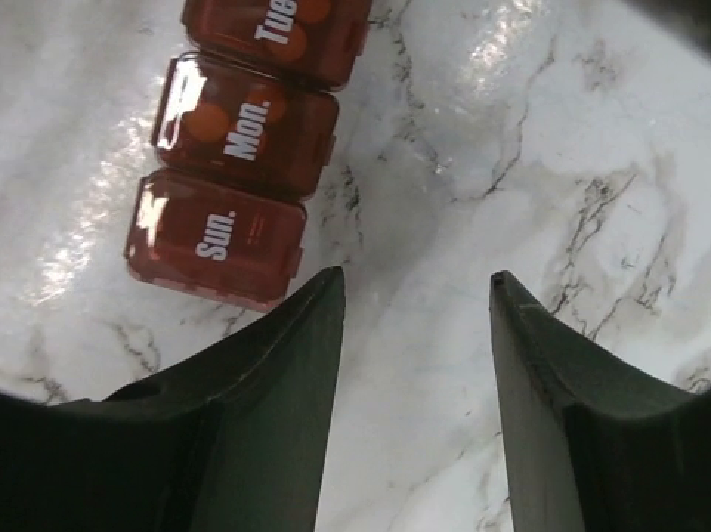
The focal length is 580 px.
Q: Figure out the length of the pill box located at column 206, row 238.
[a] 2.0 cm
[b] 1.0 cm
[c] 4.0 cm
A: [c] 4.0 cm
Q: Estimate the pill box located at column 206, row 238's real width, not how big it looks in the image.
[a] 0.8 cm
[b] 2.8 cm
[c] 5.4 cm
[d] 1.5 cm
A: [b] 2.8 cm
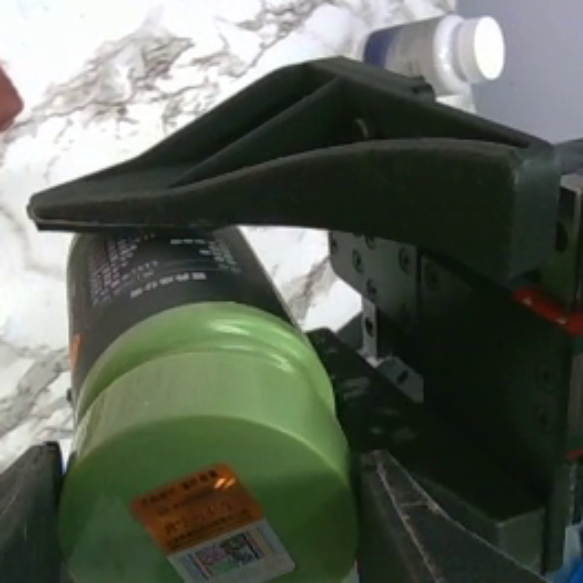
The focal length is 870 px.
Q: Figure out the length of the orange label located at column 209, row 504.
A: 1.7 cm
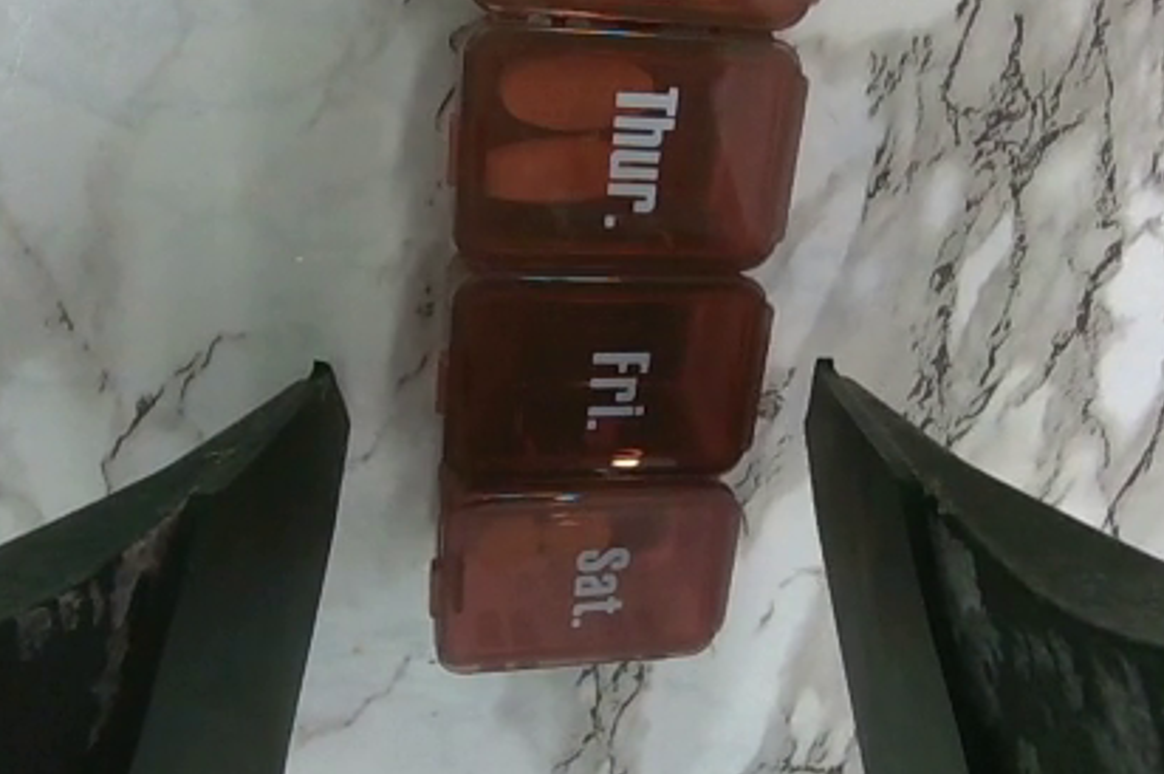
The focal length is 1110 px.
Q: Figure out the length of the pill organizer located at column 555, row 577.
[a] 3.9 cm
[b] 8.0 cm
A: [a] 3.9 cm
